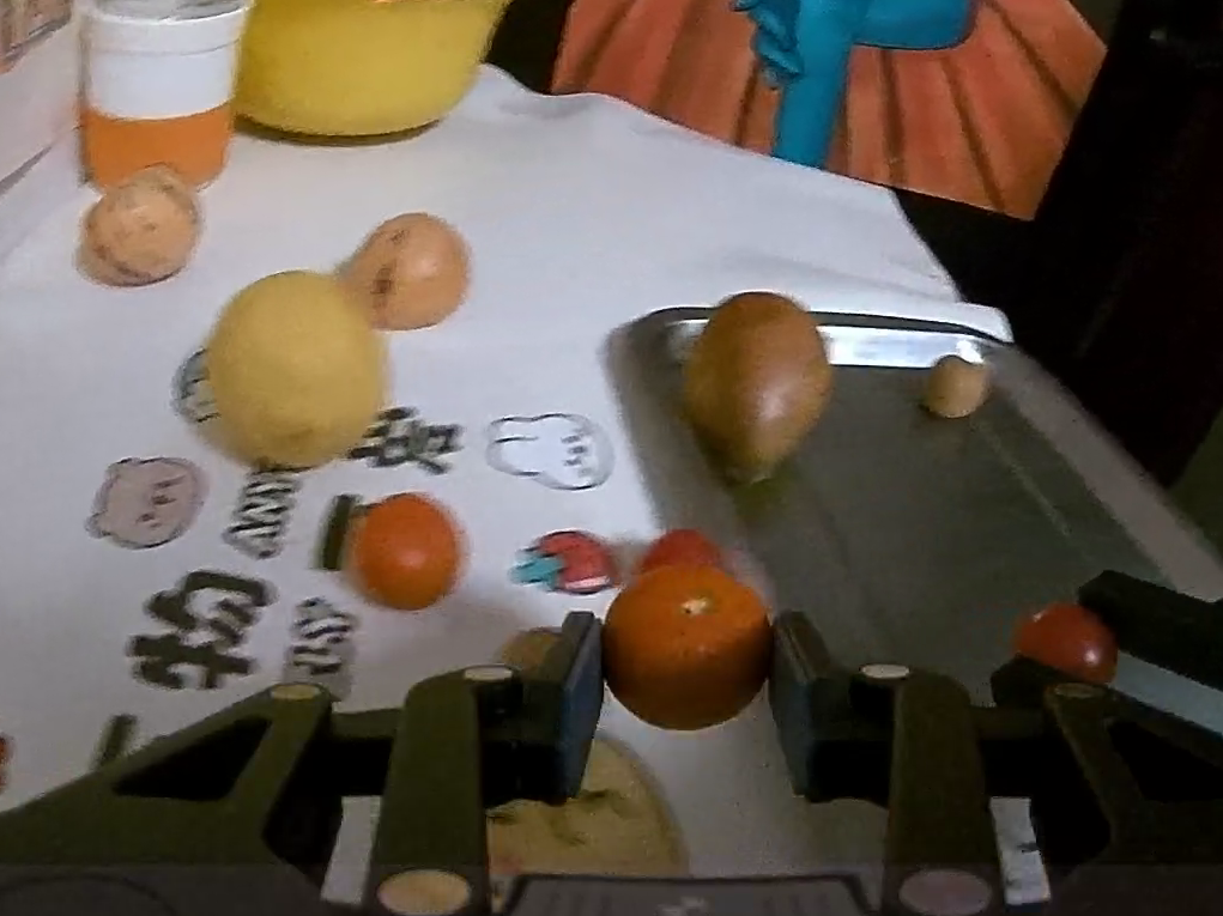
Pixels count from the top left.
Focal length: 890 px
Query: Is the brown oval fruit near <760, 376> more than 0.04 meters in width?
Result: Yes
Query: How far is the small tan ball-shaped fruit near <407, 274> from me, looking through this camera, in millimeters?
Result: 316 millimeters
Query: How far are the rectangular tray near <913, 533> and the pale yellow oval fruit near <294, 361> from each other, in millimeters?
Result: 208 millimeters
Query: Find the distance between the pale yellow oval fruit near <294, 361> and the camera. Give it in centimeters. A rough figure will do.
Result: 23 centimeters
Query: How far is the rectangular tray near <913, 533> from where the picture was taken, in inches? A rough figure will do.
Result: 12 inches
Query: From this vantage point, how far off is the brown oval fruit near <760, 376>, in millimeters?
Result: 293 millimeters
